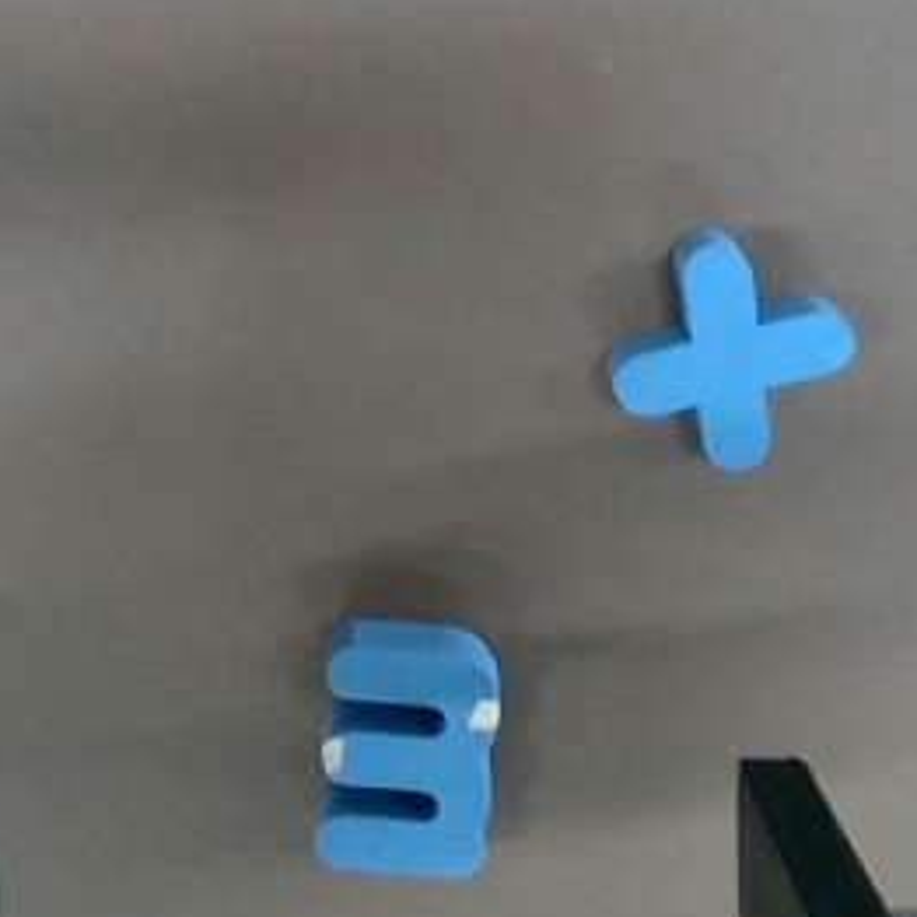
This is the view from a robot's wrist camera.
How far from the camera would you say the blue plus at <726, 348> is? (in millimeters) roughly 167mm
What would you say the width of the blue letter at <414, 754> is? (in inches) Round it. roughly 1in
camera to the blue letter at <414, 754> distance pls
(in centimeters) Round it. roughly 18cm
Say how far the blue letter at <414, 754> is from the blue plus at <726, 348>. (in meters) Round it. roughly 0.07m
